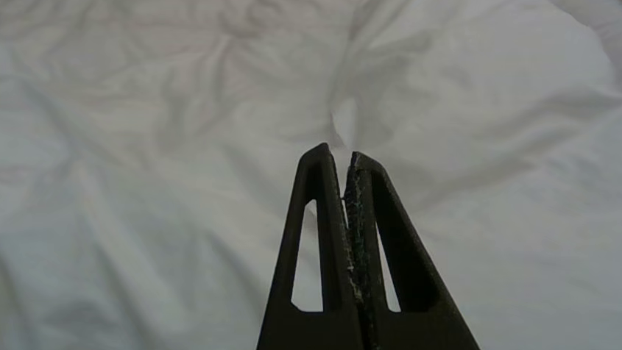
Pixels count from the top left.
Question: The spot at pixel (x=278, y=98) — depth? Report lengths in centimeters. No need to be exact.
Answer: 60

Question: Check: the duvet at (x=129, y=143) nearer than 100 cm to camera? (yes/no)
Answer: Yes

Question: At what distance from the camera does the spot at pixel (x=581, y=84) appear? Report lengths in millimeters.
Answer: 457

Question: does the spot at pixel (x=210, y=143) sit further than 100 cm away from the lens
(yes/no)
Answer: No

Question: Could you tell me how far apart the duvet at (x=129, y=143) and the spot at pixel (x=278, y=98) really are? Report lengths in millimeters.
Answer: 187

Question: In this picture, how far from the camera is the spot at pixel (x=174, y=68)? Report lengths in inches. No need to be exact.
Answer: 29

